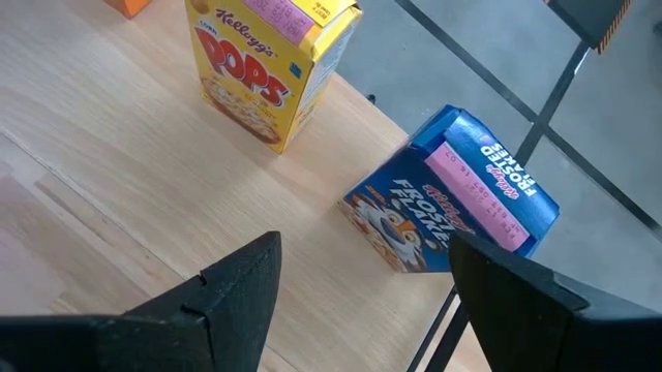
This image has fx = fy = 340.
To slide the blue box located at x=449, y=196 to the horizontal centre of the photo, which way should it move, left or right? left
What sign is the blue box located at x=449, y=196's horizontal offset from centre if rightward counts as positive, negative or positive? positive
